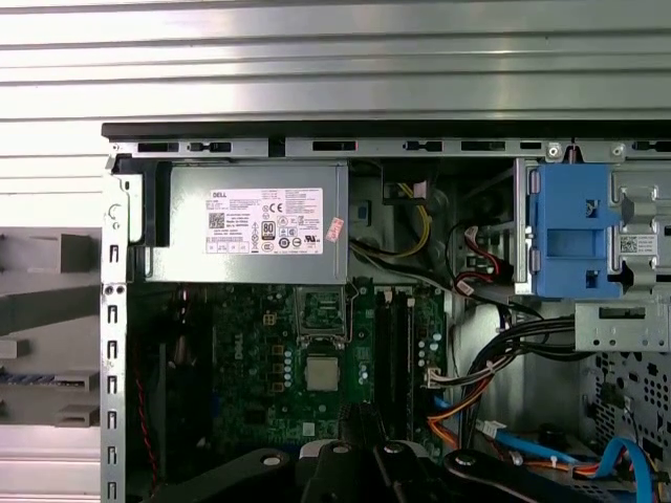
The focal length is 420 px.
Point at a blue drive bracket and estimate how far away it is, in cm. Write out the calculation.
Position in the image: (571, 215)
Opposite edges: (574, 164), (576, 298)
Size in pixels = √((576 − 574)² + (298 − 164)²) = 134 px
Real size ≈ 8.1 cm
Distance = focal length × real size ÷ size in pixels = 420 × 8.1 ÷ 134 = 25.4 cm
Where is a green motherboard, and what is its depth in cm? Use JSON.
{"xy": [301, 351], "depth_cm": 40.9}
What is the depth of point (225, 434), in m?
0.41
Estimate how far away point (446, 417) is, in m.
0.36
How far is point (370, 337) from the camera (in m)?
0.41
